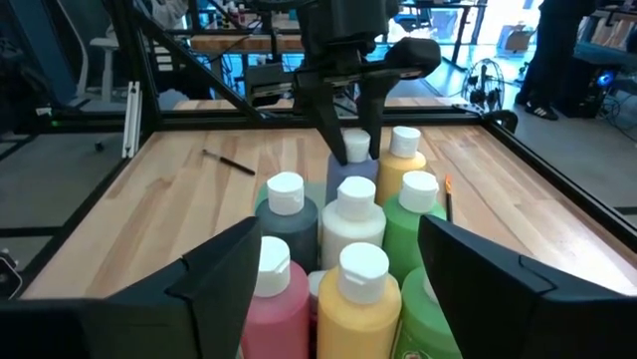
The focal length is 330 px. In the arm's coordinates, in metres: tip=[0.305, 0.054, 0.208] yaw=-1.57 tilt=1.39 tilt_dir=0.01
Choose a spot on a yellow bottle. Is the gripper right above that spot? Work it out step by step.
Yellow bottle: pixel (362, 305)
Where the gripper would land: below the picture
Gap right in the picture ~ 0.011 m
Gap up in the picture ~ 0.032 m
Picture right, in the arm's axes = (cos(yaw), sin(yaw)) = (cos(-1.57), sin(-1.57)) = (0.001, -1.000)
Picture up, in the arm's axes = (-sin(yaw), cos(yaw)) = (1.000, 0.001)
Move = gap right * picture right + gap up * picture up = 0.011 * (0.001, -1.000) + 0.032 * (1.000, 0.001) = (0.032, -0.011) m
New position = tip + move = (0.305, 0.054) + (0.032, -0.011) = (0.337, 0.043) m
Length of the move = sqrt(0.032**2 + (-0.011)**2) = 0.034 m
Lined up (within 0.02 m)? 0.034 >= 0.02, so no
